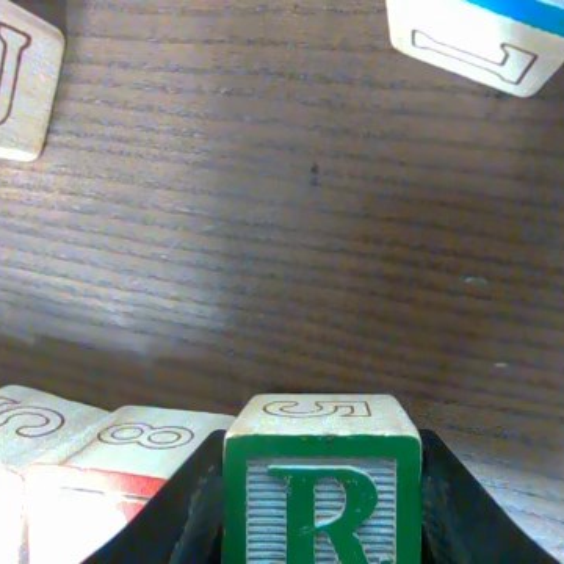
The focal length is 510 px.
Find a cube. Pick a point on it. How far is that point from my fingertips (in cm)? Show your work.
Where the fingertips would meet: pixel (307, 462), depth ≈ 9.5 cm
Cube: pixel (320, 472), depth ≈ 7.5 cm
Ahead = object depth - fingertip depth = 7.5 - 9.5 = -2.0 cm
Right of the fingertips ≈ 0.2 cm
Down from the fingertips ≈ -0.6 cm
Straight-line distance = √(ahead² + right² + down²) = √((-2.0)² + 0.2² + (-0.6)²) = 2.1 cm
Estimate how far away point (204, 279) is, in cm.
11.1
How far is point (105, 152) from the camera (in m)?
0.112
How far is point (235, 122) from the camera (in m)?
0.106
